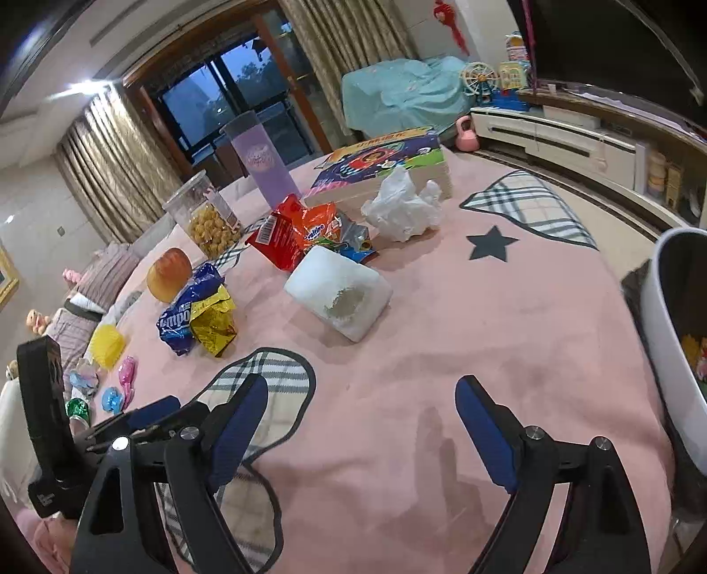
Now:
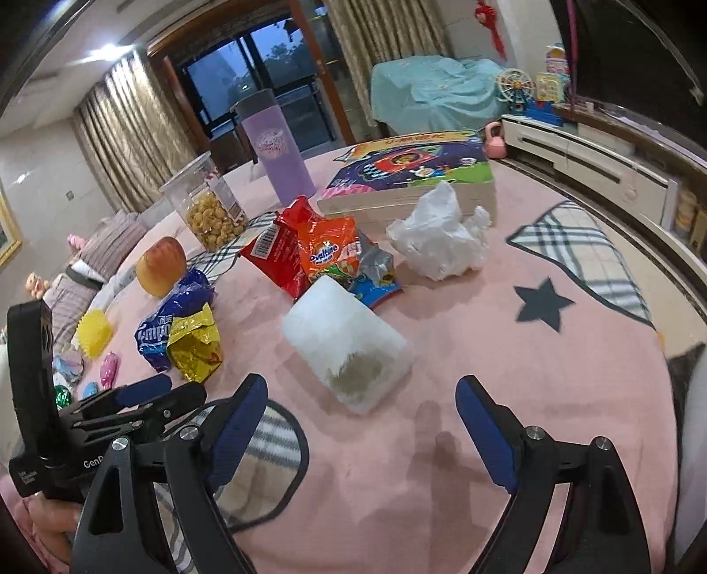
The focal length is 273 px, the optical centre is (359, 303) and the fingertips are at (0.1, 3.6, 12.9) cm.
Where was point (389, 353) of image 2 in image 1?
[370, 285]
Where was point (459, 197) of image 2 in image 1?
[413, 176]
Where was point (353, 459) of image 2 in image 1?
[351, 376]
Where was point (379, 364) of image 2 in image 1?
[363, 293]
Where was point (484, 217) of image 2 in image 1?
[434, 187]
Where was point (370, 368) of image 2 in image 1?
[356, 297]
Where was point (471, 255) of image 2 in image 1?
[428, 217]
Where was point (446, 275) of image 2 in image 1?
[410, 235]
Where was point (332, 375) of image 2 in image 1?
[328, 308]
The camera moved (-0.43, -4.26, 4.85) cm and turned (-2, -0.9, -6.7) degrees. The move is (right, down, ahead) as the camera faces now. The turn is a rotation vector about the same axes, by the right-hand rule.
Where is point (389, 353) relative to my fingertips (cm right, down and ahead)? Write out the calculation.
Match in image 1: (370, 285)
Lens distortion: small
With the camera's turn undone = (370, 285) rotated by (2, 0.9, 6.7) degrees = (377, 277)
Disparity in y = 277 − 353 = -76 px
Pixels from centre = 277 − 303 = -26 px
Depth = (focal length × move down − pixels from centre × move ahead) / disparity = (273 × (-4.26) − (-26) × 4.85) / (-76) = (-1162.98 − (-126.1)) / (-76) = -1036.88 / (-76) = 13.6 cm
Right of the camera = (x − centre x) × depth / focal length = (389 − 359) × 13.6 / 273 = 1.5 cm
Down from the camera = (y − centre y) × depth / focal length = (353 − 303) × 13.6 / 273 = 2.5 cm
Offset = (right, down, depth) − fingertips = (1.5, 2.5, 13.6) − (0.1, 3.6, 12.9) = (1.4, -1.1, 0.7) cm
Would closing now pinch that exact spot? maybe
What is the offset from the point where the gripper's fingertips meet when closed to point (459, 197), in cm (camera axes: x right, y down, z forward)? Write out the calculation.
Match in image 1: (413, 176)
Lens distortion: too large to triangulate
Depth ≈ 21.8 cm
Right of the camera ≈ 8.9 cm
Down from the camera ≈ -9.4 cm
Offset = (right, down, depth) − fingertips = (8.9, -9.4, 21.8) − (0.1, 3.6, 12.9) = (8.8, -13.0, 8.9) cm
Would closing now pinch that exact spot? no
